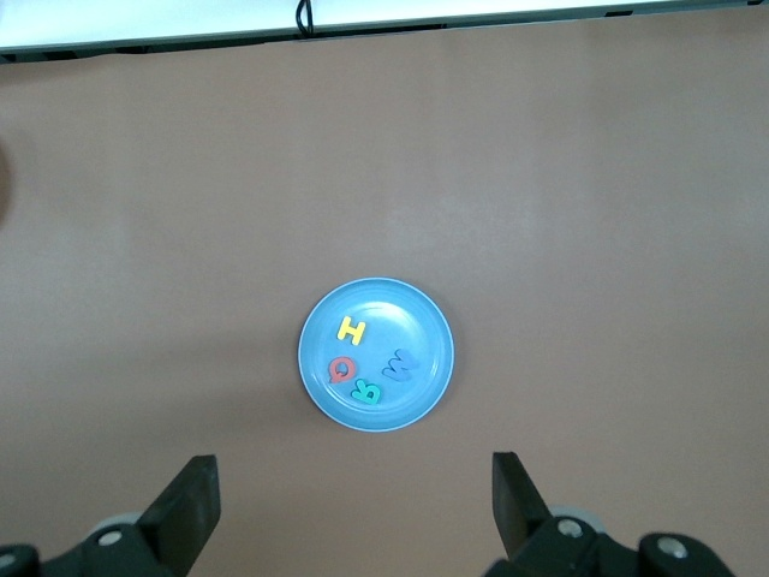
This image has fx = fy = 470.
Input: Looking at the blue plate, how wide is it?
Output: Just about 0.197 metres.
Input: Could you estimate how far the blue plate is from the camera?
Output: About 0.609 metres from the camera.
